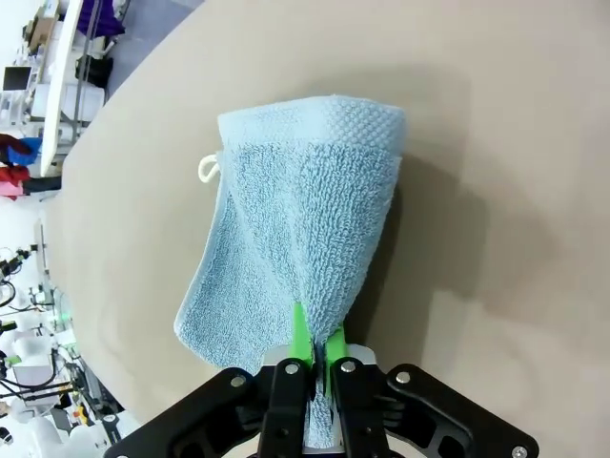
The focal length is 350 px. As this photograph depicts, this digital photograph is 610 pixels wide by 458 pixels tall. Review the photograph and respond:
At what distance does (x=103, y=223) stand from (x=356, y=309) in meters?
0.51

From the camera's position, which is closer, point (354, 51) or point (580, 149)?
point (580, 149)

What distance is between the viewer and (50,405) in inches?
80.51

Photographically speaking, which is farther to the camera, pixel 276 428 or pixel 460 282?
pixel 460 282

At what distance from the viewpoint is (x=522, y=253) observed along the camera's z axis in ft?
0.47

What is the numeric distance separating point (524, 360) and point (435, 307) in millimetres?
58

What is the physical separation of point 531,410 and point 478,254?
9.1 centimetres

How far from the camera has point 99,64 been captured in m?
3.05

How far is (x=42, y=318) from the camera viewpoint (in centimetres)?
210.2

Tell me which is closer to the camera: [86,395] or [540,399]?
[540,399]

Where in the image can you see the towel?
(301,239)

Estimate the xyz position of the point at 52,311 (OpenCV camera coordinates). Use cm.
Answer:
(-198.2, 59.6, 214.1)

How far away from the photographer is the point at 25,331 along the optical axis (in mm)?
1889

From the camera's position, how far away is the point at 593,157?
118 millimetres

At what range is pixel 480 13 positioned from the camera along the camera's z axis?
14.4 cm

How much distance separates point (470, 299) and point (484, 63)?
4.86 inches

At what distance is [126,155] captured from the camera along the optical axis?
0.45 meters

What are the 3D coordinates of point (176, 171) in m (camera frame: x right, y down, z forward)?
(-0.137, -0.067, 0.344)
